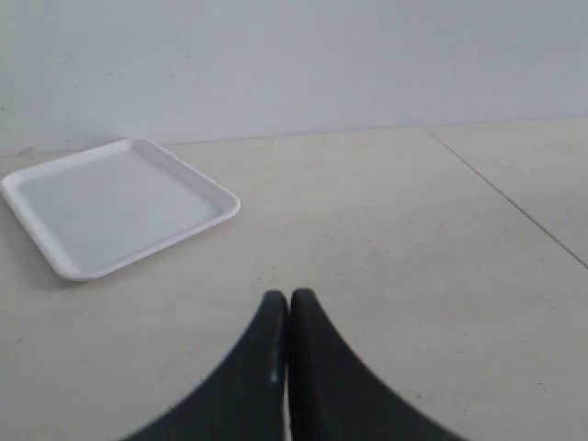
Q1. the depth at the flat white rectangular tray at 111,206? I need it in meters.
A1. Depth: 0.517m.

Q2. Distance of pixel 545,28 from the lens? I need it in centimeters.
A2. I'd say 68.2cm.

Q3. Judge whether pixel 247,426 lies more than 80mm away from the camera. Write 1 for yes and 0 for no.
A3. 0

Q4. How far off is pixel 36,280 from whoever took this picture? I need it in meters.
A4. About 0.412m.

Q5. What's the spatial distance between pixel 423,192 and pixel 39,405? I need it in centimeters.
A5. roughly 44.0cm

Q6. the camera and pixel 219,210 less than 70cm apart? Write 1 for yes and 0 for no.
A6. 1

